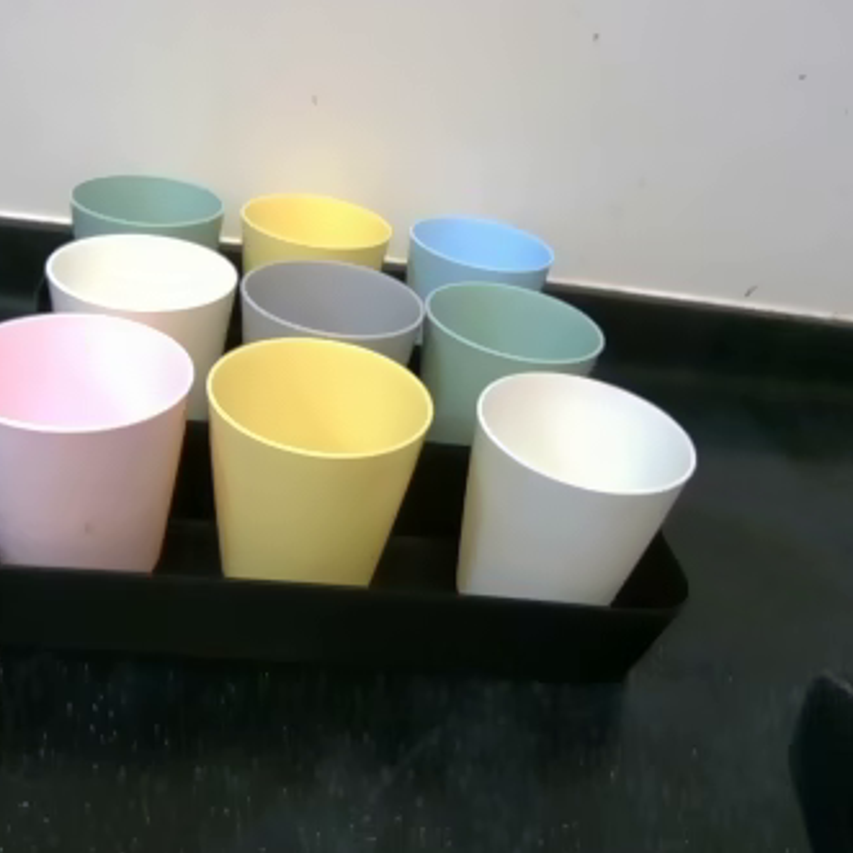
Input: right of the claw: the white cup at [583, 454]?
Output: Yep
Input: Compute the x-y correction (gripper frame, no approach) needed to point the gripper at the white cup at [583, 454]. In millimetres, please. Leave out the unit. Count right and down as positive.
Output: [70, 64]
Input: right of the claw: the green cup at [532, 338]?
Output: Yep
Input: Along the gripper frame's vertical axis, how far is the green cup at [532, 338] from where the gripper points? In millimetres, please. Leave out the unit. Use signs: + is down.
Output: 50
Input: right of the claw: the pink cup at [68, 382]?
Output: Nope
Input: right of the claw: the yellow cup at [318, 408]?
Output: Nope
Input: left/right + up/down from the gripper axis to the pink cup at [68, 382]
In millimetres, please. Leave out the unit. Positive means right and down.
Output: [-114, 36]
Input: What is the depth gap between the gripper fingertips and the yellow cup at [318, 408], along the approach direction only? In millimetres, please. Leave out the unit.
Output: 206
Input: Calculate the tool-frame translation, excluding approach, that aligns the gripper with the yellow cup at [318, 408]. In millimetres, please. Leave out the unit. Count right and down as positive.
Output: [-27, 48]
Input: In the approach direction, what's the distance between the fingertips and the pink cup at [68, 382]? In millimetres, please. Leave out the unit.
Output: 195
